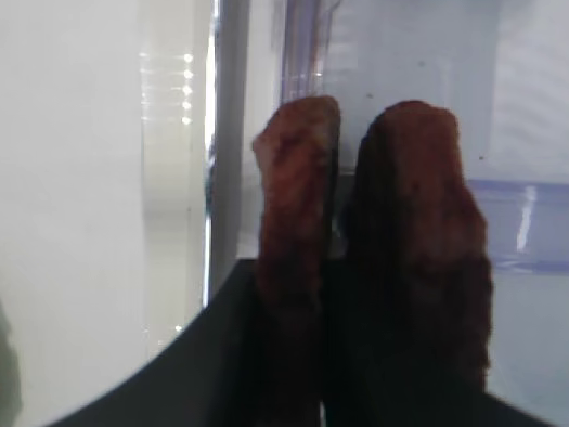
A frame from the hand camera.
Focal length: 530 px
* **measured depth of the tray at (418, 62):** 18 centimetres.
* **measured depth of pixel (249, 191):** 19 centimetres.
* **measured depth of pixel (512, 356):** 21 centimetres.
